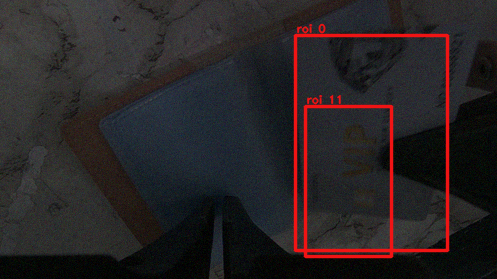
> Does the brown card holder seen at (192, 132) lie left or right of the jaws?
left
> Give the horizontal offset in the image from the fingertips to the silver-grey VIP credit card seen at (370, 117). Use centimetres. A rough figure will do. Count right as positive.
6
